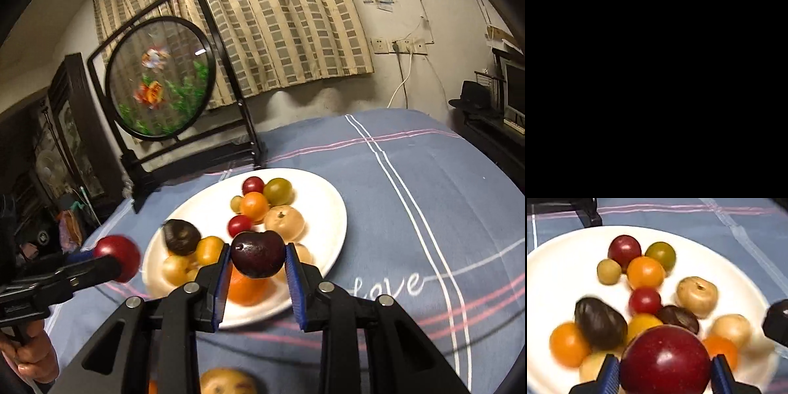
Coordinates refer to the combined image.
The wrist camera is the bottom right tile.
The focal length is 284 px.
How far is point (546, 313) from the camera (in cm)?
24.7
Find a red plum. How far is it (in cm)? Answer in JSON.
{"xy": [665, 369], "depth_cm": 10.5}
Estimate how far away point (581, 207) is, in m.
0.390
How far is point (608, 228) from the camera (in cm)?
33.3
